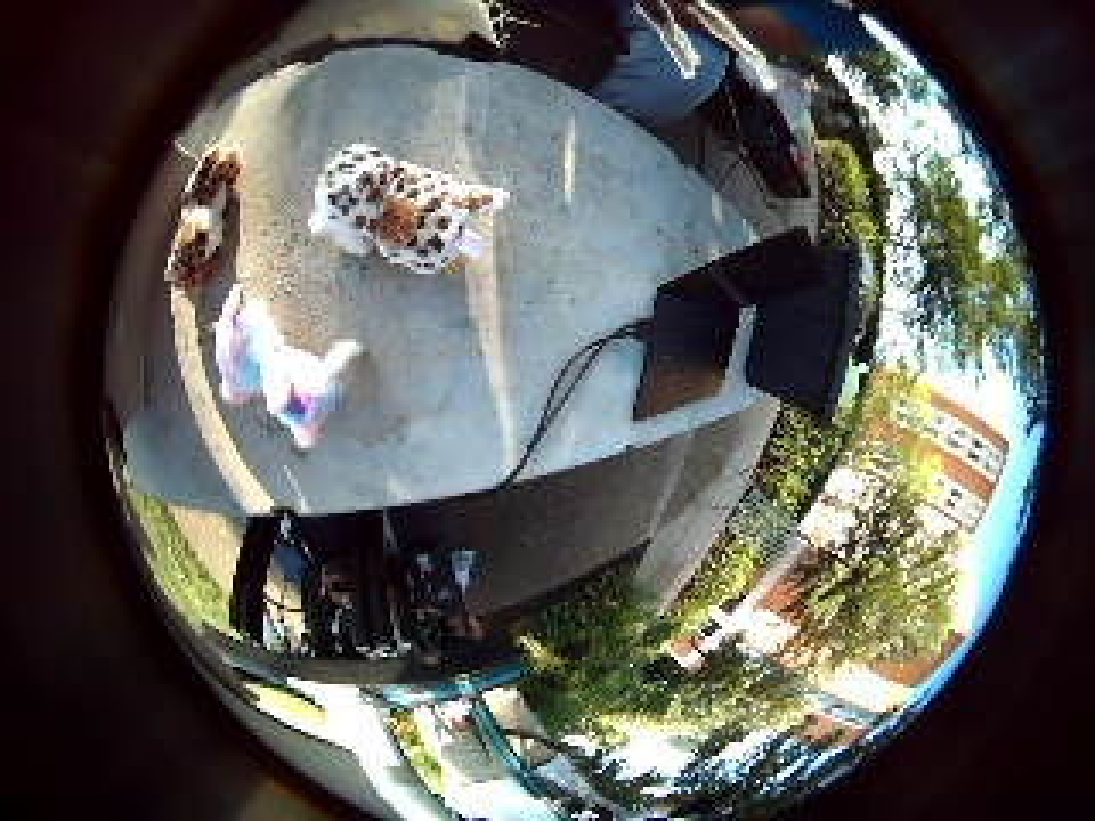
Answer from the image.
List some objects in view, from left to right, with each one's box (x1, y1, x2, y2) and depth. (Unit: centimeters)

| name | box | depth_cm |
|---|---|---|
| spotted plush toy | [308, 144, 510, 274] | 13.3 |
| black laptop | [633, 229, 821, 421] | 48.4 |
| green bush | [674, 530, 763, 633] | 344.9 |

